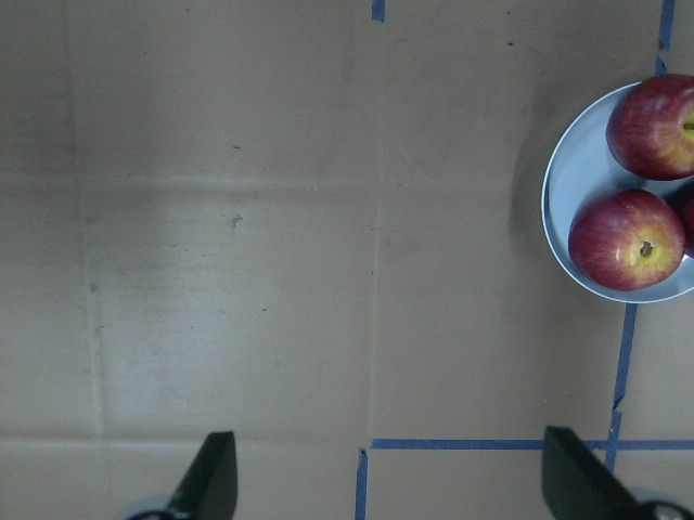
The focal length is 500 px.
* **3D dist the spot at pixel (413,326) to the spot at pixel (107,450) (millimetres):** 305
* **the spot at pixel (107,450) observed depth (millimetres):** 463
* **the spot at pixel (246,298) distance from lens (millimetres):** 441
